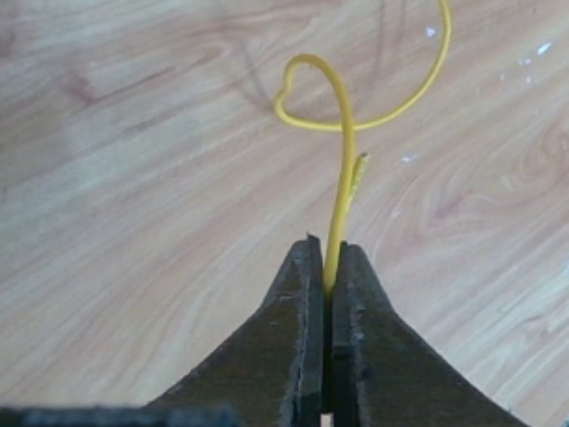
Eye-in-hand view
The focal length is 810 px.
1. Answer this for the image: the spot at [25, 204] closer to the camera than the spot at [360, 68]? Format: JSON
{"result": true}
2. Measure the spot at [291, 306] to the spot at [25, 204], straight line. Answer in centimeters. Format: JSON
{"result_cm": 8.2}
3. From this vantage point, how far off is the spot at [485, 250], in centimeters? Format: JSON
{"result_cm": 30.3}
4. Give me the depth of the spot at [101, 116]. Answer in centimeters. Format: JSON
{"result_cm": 17.3}
5. Could you estimate how far the spot at [291, 306] is from the camera, in centimeters? Format: JSON
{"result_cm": 10.9}
6. how far the spot at [364, 133] from the spot at [485, 250]
Answer in centimeters. Format: JSON
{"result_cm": 9.5}
